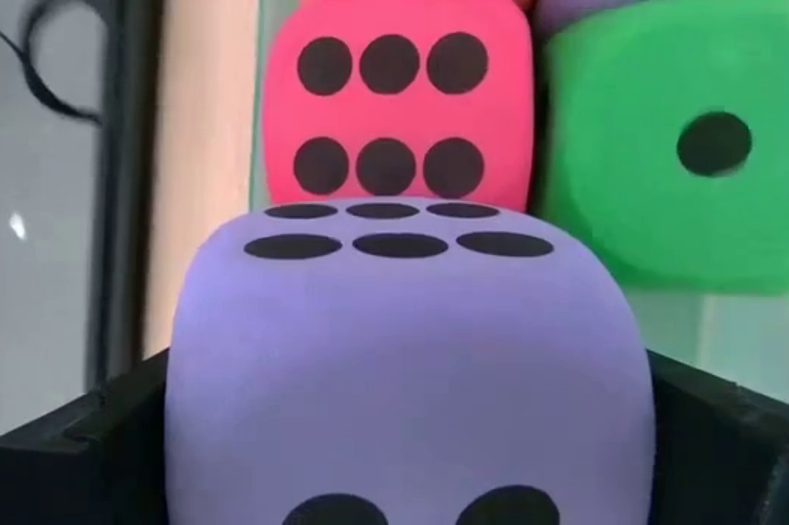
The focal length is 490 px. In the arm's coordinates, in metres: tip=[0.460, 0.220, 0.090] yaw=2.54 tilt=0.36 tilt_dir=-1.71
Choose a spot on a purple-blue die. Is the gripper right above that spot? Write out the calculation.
Purple-blue die: at (407, 389)
Going straight down, the gripper lands at: (401, 344)
Gap right in the image ≈ 0.004 m
Gap up in the image ≈ 0.004 m
Image right, in the arm's axes = (cos(yaw), sin(yaw)) = (cos(2.54), sin(2.54)) = (-0.824, 0.566)
Image up, in the arm's axes = (-sin(yaw), cos(yaw)) = (-0.566, -0.824)
Move = gap right × image right + gap up × image up = 0.004 × (-0.824, 0.566) + 0.004 × (-0.566, -0.824) = (-0.006, -0.001) m
Target = tip + move = (0.460, 0.220) + (-0.006, -0.001) = (0.454, 0.219) m
Length of the move = √((-0.006)² + (-0.001)²) = 0.006 m
Lined up (within 0.02 m)? 0.006 < 0.02, so yes
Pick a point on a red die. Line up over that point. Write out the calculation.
Red die: at (398, 96)
Going straight down, the gripper lands at: (401, 344)
Gap right in the image ≈ 0.000 m
Gap up in the image ≈ 0.053 m
Image right, in the arm's axes = (cos(yaw), sin(yaw)) = (cos(2.54), sin(2.54)) = (-0.824, 0.566)
Image up, in the arm's axes = (-sin(yaw), cos(yaw)) = (-0.566, -0.824)
Move = gap right × image right + gap up × image up = 0.000 × (-0.824, 0.566) + 0.053 × (-0.566, -0.824) = (-0.030, -0.044) m
Target = tip + move = (0.460, 0.220) + (-0.030, -0.044) = (0.430, 0.176) m
Length of the move = √((-0.030)² + (-0.044)²) = 0.053 m
Lined up already (within 0.02 m)? 0.053 ≥ 0.02, so no
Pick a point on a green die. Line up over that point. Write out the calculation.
Green die: at (687, 186)
Going straight down, the gripper lands at: (401, 344)
Gap right in the image ≈ 0.056 m
Gap up in the image ≈ 0.033 m
Image right, in the arm's axes = (cos(yaw), sin(yaw)) = (cos(2.54), sin(2.54)) = (-0.824, 0.566)
Image up, in the arm's axes = (-sin(yaw), cos(yaw)) = (-0.566, -0.824)
Move = gap right × image right + gap up × image up = 0.056 × (-0.824, 0.566) + 0.033 × (-0.566, -0.824) = (-0.065, 0.005) m
Target = tip + move = (0.460, 0.220) + (-0.065, 0.005) = (0.395, 0.225) m
Length of the move = √((-0.065)² + 0.005²) = 0.065 m
Lined up already (within 0.02 m)? 0.065 ≥ 0.02, so no
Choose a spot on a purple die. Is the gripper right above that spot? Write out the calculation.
Purple die: at (557, 6)
Going straight down, the gripper lands at: (401, 344)
Gap right in the image ≈ 0.035 m
Gap up in the image ≈ 0.076 m
Image right, in the arm's axes = (cos(yaw), sin(yaw)) = (cos(2.54), sin(2.54)) = (-0.824, 0.566)
Image up, in the arm's axes = (-sin(yaw), cos(yaw)) = (-0.566, -0.824)
Move = gap right × image right + gap up × image up = 0.035 × (-0.824, 0.566) + 0.076 × (-0.566, -0.824) = (-0.072, -0.043) m
Target = tip + move = (0.460, 0.220) + (-0.072, -0.043) = (0.388, 0.177) m
Length of the move = √((-0.072)² + (-0.043)²) = 0.084 m
Lined up (within 0.02 m)? 0.084 ≥ 0.02, so no
